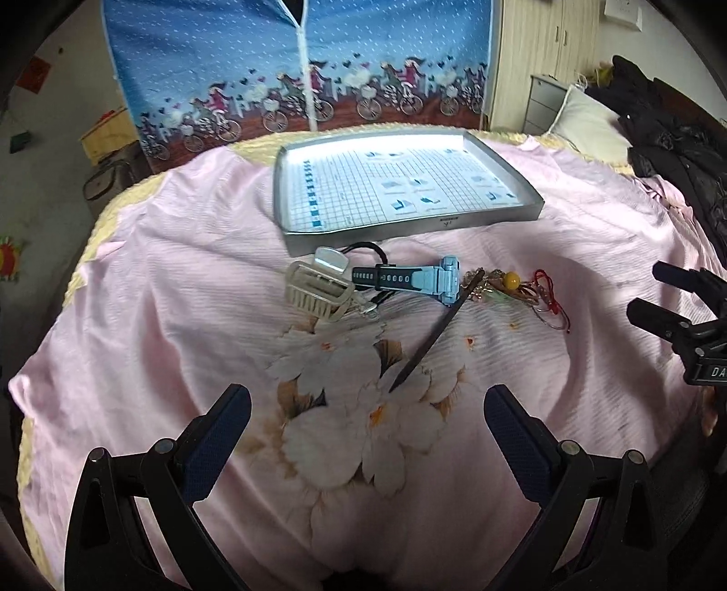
### The dark hair stick seen at (436, 336) — depth in inches?
About 8.0 inches.

### Is the silver tray seen at (411, 223) or pixel (323, 516) the nearer one?
Pixel (323, 516).

### Find the distance between the blue watch seen at (409, 277) and pixel (323, 516). [inches]
About 7.5 inches.

### Which would the camera see as farther away: the blue watch seen at (409, 277) or pixel (274, 412)?
The blue watch seen at (409, 277).

### Can you tell how far the yellow bead seen at (511, 280) is from the camera in inches?
About 9.7 inches.

### Of pixel (450, 492) and pixel (592, 386), which is a longer way from the camera?
Pixel (592, 386).

### For this image, determine the depth of pixel (499, 109). [inches]
About 38.6 inches.

